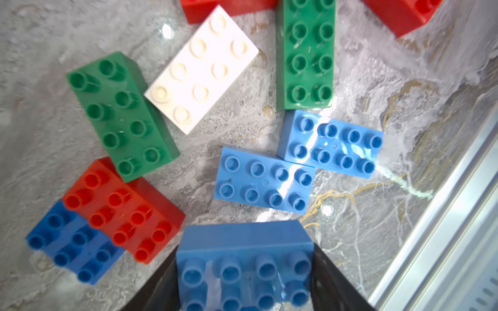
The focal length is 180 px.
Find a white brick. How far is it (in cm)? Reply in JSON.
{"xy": [202, 69], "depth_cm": 10.0}
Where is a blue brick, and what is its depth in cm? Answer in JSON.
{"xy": [244, 269], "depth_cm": 8.1}
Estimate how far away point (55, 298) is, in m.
0.13
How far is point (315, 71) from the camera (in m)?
0.11
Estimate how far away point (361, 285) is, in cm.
15.8
